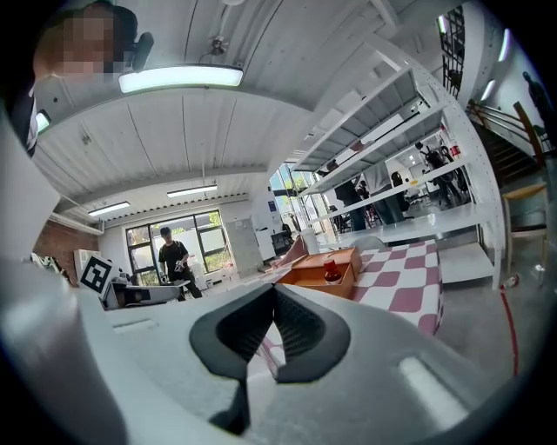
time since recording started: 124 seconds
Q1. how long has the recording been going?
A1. it's been going for 124 seconds.

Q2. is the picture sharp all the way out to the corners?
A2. no, the edges are dark and the view is warped like a fisheye lens.

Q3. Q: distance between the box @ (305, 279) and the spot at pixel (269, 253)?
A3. 4.08 meters.

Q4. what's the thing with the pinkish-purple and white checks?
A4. a checkered cloth

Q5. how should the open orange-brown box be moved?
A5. keep it level so nothing tips out

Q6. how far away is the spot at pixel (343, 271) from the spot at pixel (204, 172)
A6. 2.91 meters.

